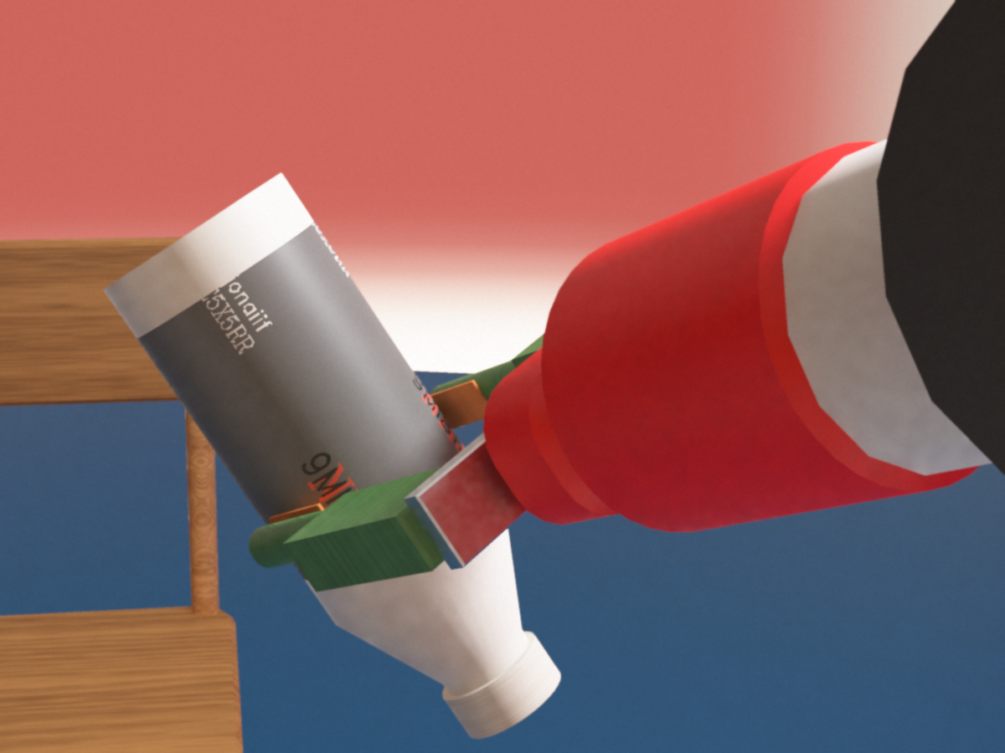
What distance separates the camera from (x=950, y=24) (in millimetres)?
229

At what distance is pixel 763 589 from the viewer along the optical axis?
3088 millimetres

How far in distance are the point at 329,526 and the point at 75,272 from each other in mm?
1367

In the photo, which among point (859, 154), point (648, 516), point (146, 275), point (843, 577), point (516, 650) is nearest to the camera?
point (859, 154)

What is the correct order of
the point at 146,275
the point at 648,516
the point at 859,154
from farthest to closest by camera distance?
the point at 146,275 → the point at 648,516 → the point at 859,154

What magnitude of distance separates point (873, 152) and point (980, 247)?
55 mm

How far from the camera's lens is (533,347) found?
438 millimetres

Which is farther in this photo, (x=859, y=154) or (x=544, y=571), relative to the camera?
(x=544, y=571)

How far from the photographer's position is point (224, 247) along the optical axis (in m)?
0.430

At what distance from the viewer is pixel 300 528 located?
42.0 centimetres

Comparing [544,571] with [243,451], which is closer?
[243,451]

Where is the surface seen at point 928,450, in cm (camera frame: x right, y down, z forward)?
(6.7, 1.2, 27.6)

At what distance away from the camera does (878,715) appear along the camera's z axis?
2.622m

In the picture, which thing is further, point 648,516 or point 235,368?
point 235,368

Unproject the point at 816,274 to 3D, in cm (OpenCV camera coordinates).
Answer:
(4.9, -1.6, 27.5)

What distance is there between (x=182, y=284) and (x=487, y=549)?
10.3cm

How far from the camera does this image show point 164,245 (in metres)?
1.701

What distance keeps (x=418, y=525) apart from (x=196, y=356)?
106 millimetres

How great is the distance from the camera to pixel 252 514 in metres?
3.410

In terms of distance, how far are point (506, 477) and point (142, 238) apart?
140.5 cm

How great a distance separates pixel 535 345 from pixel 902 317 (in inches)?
7.92

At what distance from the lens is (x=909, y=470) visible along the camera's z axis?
0.946 ft

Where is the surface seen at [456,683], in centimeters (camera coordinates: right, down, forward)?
(-1.2, 8.2, 46.7)
